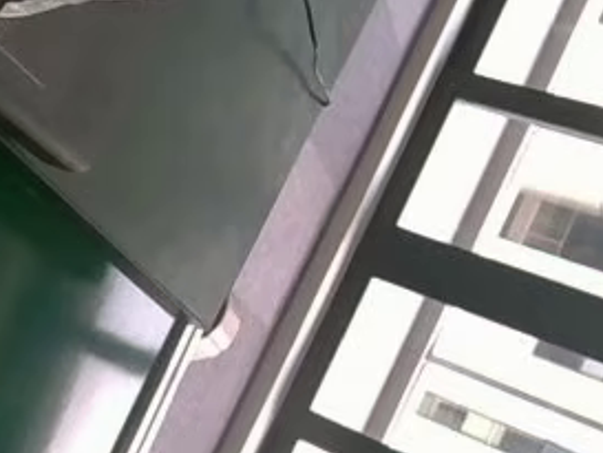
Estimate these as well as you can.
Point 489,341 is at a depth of 313 cm.
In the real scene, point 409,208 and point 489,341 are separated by 52 cm, point to point.
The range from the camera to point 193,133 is 59 cm.
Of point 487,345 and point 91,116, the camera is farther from point 487,345.
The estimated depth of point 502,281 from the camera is 317 cm.
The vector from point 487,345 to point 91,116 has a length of 279 cm.
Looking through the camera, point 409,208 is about 332 cm away.
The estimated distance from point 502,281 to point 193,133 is 268 cm.
